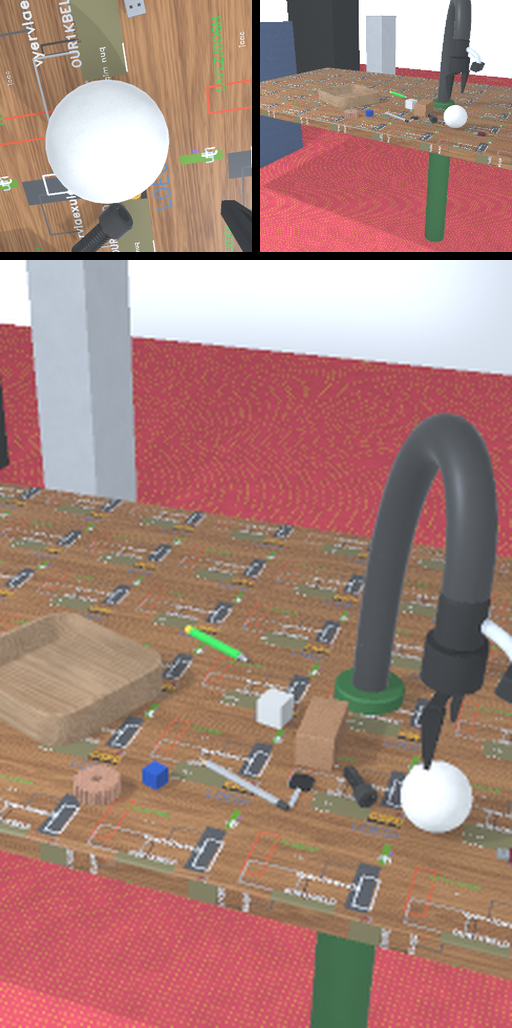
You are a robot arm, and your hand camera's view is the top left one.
- How far away is the bolt from the hand's fingertips? A rough figure will do.
- 11 cm
- How far is the ball from where the fingertips are? A rough figure will do.
- 4 cm
